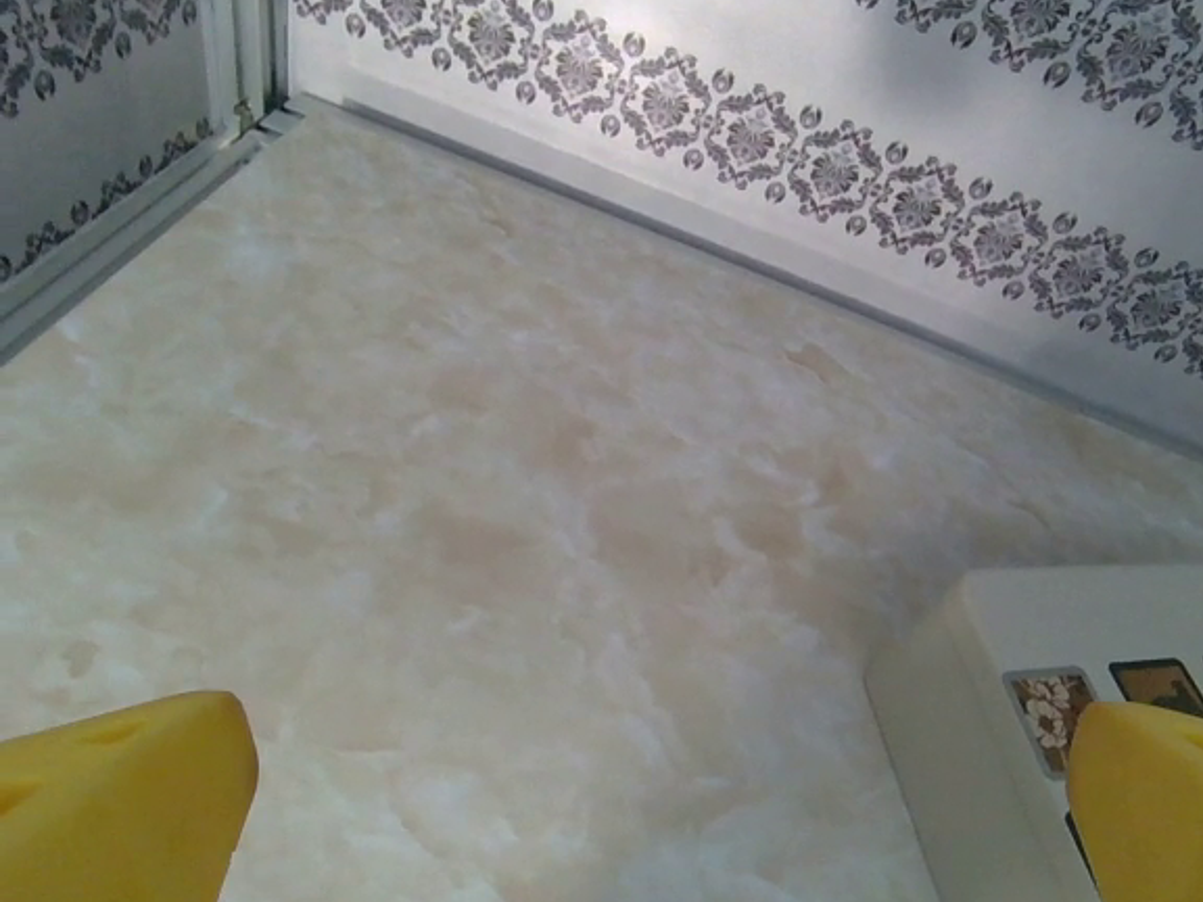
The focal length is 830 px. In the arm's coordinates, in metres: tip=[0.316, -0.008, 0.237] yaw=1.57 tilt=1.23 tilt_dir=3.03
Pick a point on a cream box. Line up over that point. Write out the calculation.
Cream box: at (980, 769)
Going straight down, the gripper lands: below the picture
Error right in the picture ≈ 0.177 m
Error up in the picture ≈ 0.080 m
Picture right, in the arm's axes = (cos(yaw), sin(yaw)) = (cos(1.57), sin(1.57)) = (0.001, 1.000)
Picture up, in the arm's axes = (-sin(yaw), cos(yaw)) = (-1.000, 0.001)
Move = error right * picture right + error up * picture up = 0.177 * (0.001, 1.000) + 0.080 * (-1.000, 0.001) = (-0.080, 0.177) m
Goal = tip + move = (0.316, -0.008) + (-0.080, 0.177) = (0.236, 0.169) m
Distance to move = sqrt((-0.080)^2 + 0.177^2) = 0.194 m
Lined up before moving (within 0.02 m)? 0.194 >= 0.02, so no
